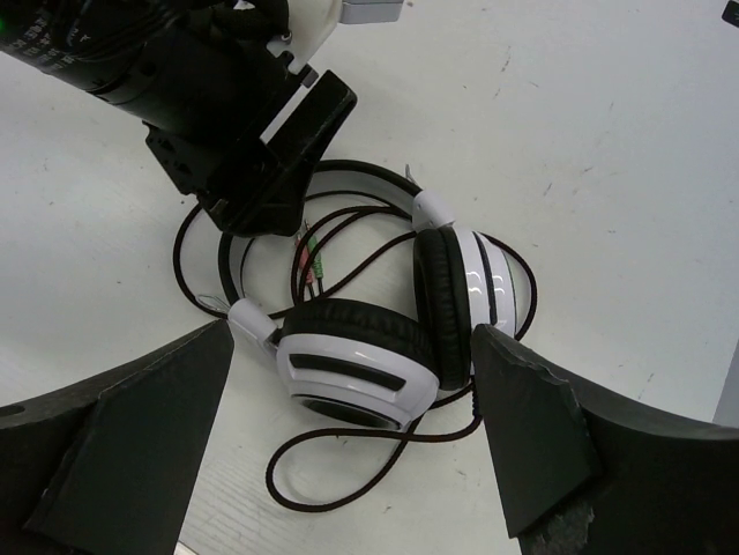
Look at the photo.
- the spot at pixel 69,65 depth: 162 millimetres
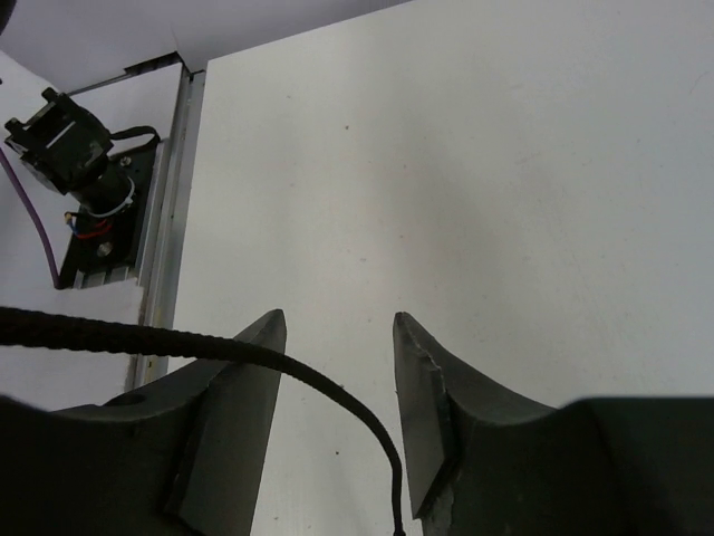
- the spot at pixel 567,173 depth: 432 millimetres
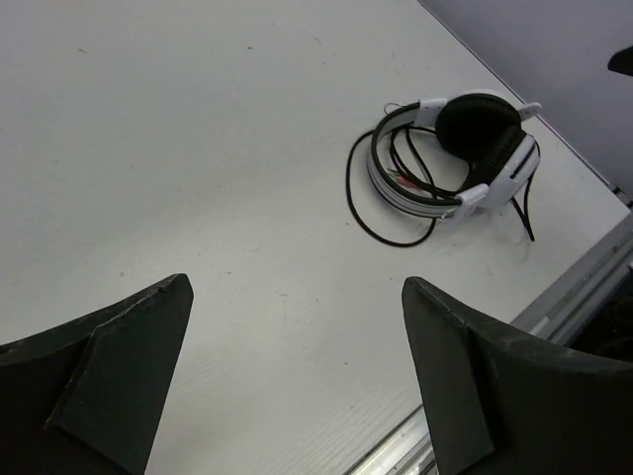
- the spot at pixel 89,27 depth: 458 millimetres
